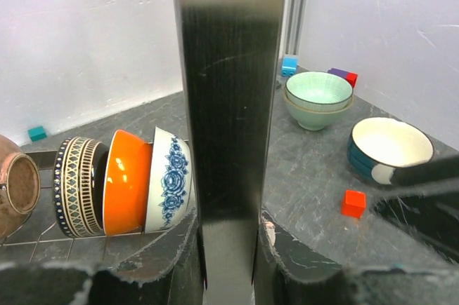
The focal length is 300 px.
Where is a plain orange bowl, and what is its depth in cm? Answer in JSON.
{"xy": [130, 154], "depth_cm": 29.4}
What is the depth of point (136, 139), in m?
0.315
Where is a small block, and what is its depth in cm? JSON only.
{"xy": [356, 200], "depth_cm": 40.2}
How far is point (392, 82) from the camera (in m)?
0.594
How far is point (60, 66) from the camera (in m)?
0.516
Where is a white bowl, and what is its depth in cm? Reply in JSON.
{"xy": [171, 184], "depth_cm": 29.3}
